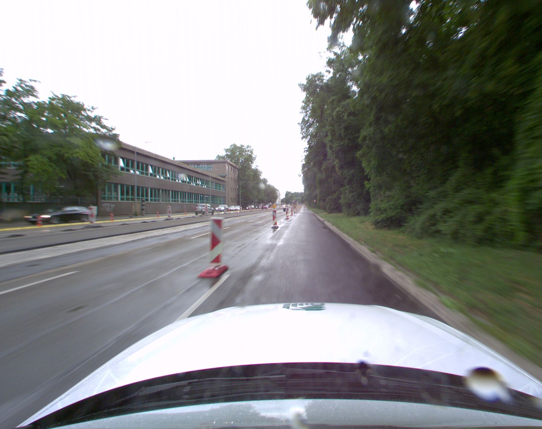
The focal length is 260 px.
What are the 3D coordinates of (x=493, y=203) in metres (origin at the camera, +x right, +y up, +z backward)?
(7.04, 0.34, -7.41)

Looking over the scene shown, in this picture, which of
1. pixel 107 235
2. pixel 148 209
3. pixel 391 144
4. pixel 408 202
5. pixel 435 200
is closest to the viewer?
pixel 435 200

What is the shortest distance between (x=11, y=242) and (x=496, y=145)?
62.4ft

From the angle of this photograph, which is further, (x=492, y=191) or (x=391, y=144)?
(x=391, y=144)

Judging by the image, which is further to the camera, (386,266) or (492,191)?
(492,191)

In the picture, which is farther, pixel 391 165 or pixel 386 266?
pixel 391 165

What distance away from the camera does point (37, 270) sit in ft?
22.4

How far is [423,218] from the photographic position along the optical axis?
901 centimetres

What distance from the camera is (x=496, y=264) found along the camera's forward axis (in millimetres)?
4694

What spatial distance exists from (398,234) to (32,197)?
120ft

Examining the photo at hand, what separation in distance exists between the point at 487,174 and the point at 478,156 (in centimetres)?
233

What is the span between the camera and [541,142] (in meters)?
4.96

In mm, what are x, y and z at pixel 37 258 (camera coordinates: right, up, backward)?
(-6777, -1247, -8592)

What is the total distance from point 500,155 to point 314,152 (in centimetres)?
3527

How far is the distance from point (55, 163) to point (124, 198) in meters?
13.8

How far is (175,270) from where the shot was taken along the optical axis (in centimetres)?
643

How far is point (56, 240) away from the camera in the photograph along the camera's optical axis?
11637 mm

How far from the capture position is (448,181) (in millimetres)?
9194

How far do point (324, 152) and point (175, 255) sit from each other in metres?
39.9

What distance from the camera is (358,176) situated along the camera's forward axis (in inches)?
823

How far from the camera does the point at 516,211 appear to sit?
18.8 feet

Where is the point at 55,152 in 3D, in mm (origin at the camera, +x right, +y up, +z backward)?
(-20030, 5865, -26914)

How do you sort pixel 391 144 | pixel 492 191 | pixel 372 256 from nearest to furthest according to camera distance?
pixel 372 256 < pixel 492 191 < pixel 391 144
